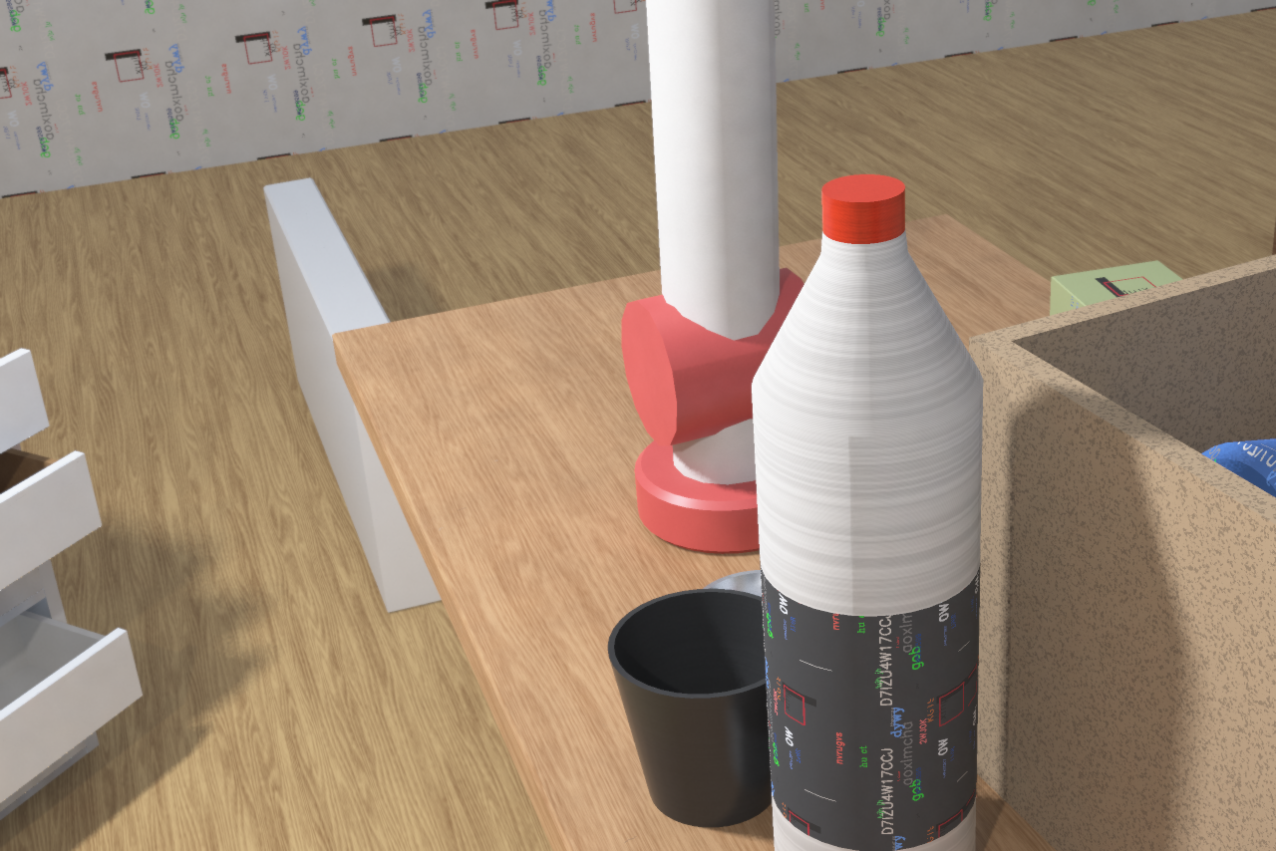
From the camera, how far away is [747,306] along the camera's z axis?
966 millimetres

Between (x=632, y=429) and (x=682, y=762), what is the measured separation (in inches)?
16.20

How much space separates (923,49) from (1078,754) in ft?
11.403

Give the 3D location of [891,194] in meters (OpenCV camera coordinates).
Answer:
(0.091, -0.083, 0.628)

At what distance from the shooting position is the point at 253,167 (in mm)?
3696

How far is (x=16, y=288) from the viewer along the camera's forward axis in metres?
3.166

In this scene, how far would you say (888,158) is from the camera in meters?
3.446

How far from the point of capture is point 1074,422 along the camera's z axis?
0.676 meters

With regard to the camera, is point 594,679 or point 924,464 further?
point 594,679

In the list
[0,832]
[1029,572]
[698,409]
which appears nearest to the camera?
[1029,572]

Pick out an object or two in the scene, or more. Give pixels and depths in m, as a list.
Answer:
- cup [703,732]: 0.765 m

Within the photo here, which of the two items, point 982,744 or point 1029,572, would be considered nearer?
point 1029,572

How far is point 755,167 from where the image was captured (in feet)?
3.048

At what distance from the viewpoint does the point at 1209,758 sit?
2.130 feet

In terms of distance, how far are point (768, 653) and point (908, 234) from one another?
0.783 metres

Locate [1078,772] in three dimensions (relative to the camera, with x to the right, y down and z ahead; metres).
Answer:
(0.185, 0.146, 0.738)

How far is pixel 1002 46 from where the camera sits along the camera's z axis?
4.076 m

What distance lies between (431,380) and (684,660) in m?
0.475
